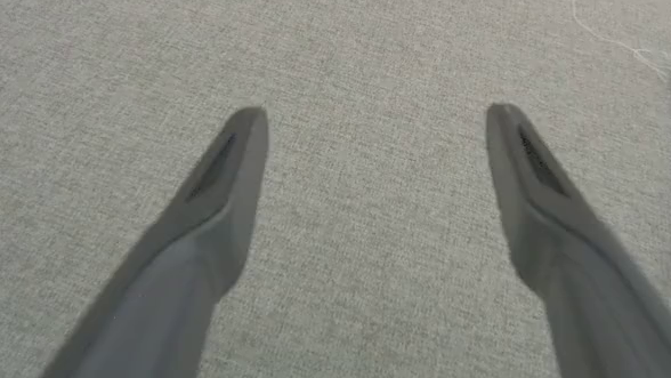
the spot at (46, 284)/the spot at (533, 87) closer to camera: the spot at (46, 284)
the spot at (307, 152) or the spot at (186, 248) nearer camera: the spot at (186, 248)
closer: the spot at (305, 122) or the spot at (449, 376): the spot at (449, 376)
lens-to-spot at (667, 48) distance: 28.9 cm
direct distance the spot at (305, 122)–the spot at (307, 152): 1.4 cm
